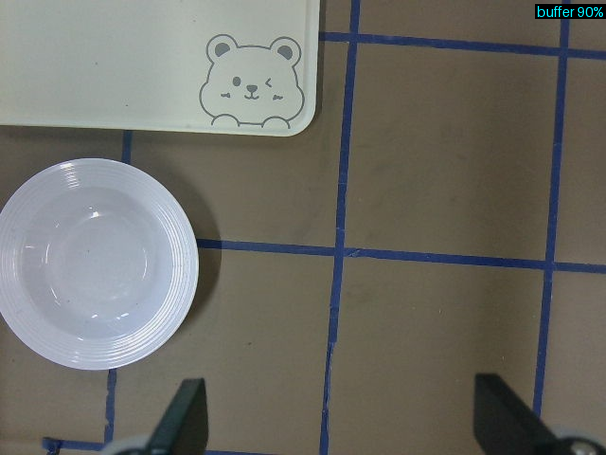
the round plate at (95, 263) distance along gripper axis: 333mm
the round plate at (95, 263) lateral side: left
